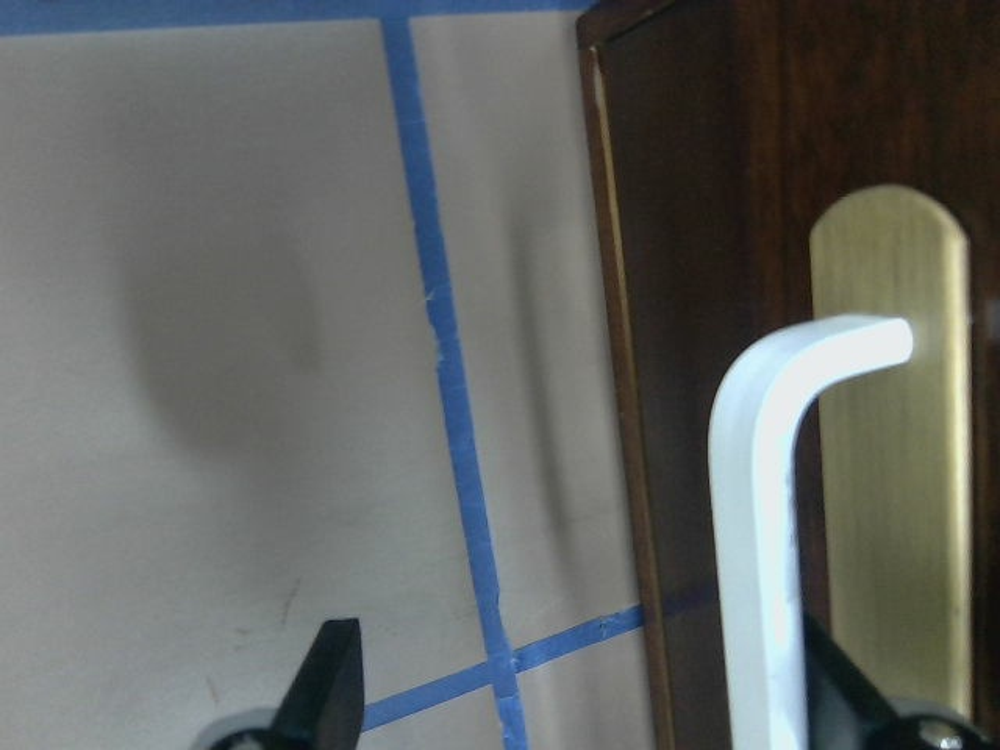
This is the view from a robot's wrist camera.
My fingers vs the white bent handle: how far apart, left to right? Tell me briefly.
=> Maybe 0.035 m right.
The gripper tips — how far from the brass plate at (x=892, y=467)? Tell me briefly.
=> Approximately 0.078 m.
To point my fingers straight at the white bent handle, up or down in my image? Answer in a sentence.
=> Shift up.
